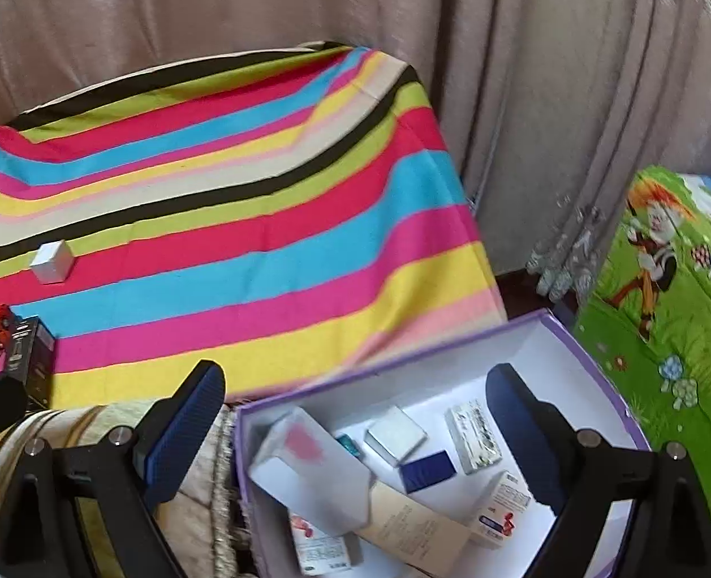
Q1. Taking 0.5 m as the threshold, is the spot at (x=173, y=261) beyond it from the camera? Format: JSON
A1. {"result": false}

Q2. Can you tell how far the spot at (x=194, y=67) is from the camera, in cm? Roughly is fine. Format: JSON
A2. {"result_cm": 52}

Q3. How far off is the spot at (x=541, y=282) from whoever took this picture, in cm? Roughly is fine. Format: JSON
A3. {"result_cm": 104}

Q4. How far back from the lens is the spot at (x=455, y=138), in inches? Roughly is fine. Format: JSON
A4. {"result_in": 24}

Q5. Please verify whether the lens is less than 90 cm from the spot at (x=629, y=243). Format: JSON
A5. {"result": true}

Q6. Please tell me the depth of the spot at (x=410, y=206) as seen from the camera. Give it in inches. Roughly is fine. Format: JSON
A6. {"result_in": 12}

